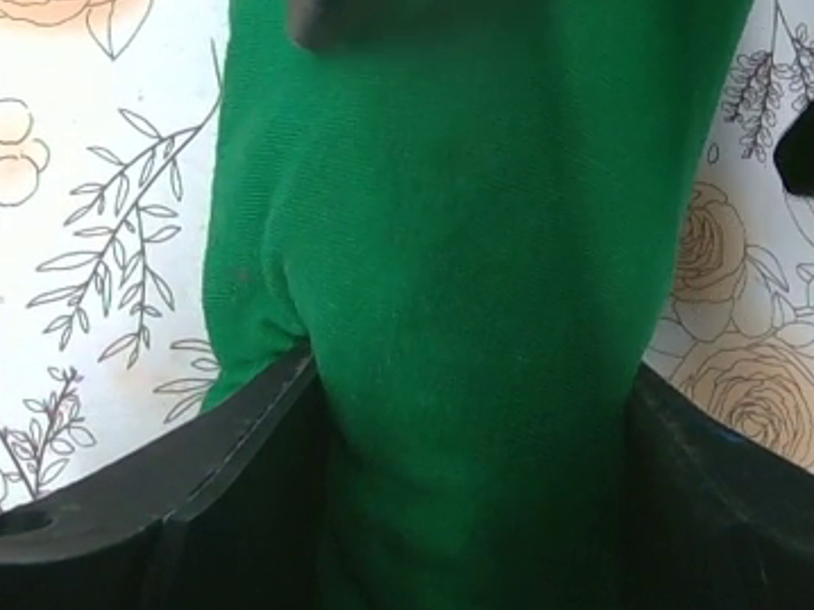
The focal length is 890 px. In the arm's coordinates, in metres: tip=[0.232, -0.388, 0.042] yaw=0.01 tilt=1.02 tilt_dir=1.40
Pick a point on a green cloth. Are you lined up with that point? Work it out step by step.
Green cloth: pixel (450, 200)
Spot straight below the gripper: (465, 362)
Gap right in the image ≈ -0.014 m
Gap up in the image ≈ 0.020 m
Image right, in the arm's axes = (cos(yaw), sin(yaw)) = (cos(0.01), sin(0.01)) = (1.000, 0.010)
Image up, in the arm's axes = (-sin(yaw), cos(yaw)) = (-0.010, 1.000)
Move = gap right · image right + gap up · image up = -0.014 · (1.000, 0.010) + 0.020 · (-0.010, 1.000) = (-0.014, 0.020) m
New position = tip + move = (0.232, -0.388) + (-0.014, 0.020) = (0.218, -0.368) m
Length of the move = √((-0.014)² + 0.020²) = 0.024 m
Lined up (within 0.02 m)? 0.024 ≥ 0.02, so no
